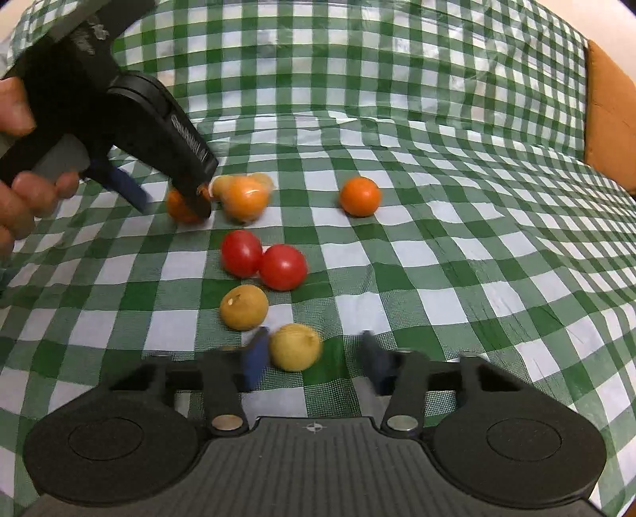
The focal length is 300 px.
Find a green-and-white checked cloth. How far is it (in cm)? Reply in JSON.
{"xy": [497, 248], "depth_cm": 23.3}
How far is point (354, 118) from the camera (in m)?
0.416
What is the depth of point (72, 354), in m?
0.132
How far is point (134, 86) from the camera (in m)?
0.099
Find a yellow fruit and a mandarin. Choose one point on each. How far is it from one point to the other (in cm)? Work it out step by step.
Yellow fruit: at (294, 345), depth: about 14.2 cm
Mandarin: at (361, 196), depth: about 25.1 cm
Difference across the image: about 11.1 cm
Depth difference = 25.1 - 14.2 = 10.9 cm
Total distance = sqrt(difference across the image^2 + depth difference^2) = sqrt(11.1^2 + 10.9^2) = 15.6 cm
